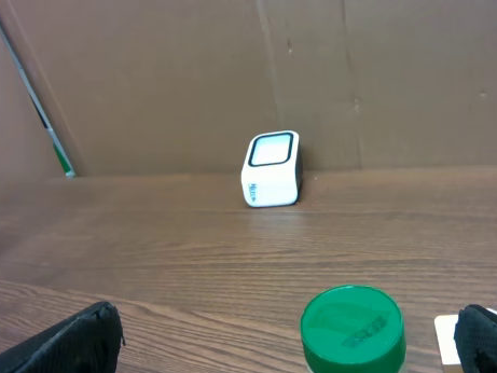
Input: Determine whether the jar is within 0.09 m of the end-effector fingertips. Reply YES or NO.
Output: NO
